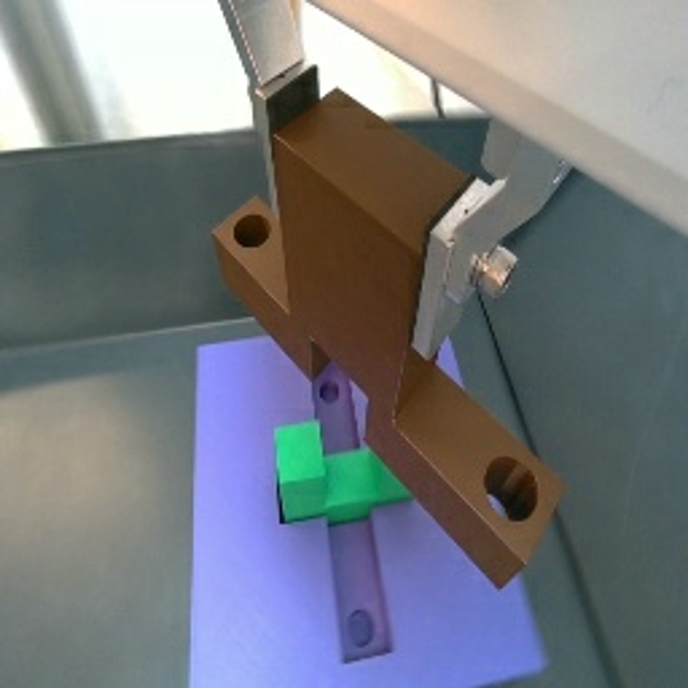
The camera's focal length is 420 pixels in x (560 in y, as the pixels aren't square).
Operator: Distance from camera to the spot at (342, 423): does it exceed 180 mm?
Robot: yes
Operator: What's the distance to the spot at (334, 528) from the camera position? (Unit: mm)
Robot: 331
Operator: What is the distance between the camera and the spot at (665, 409)? (Unit: mm)
Robot: 325
Operator: What's the distance to the spot at (288, 291) from the camera position? (Unit: mm)
Robot: 182
Operator: The spot at (638, 611) is how far from the camera? (Unit: mm)
Robot: 313
Operator: Distance of the spot at (30, 477) from the lens? (Unit: mm)
Robot: 372
Operator: What depth does the camera see the spot at (296, 116) at? (Unit: mm)
Robot: 137
